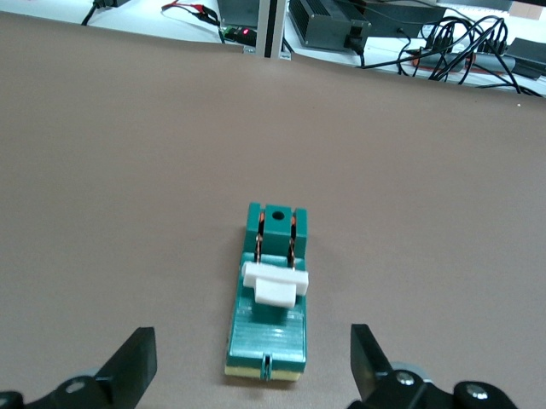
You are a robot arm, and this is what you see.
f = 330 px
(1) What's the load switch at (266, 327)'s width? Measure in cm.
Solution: 4.1 cm or so.
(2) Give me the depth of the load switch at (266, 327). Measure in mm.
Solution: It's roughly 183 mm from the lens.
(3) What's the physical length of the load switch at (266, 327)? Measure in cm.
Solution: My estimate is 10.8 cm.
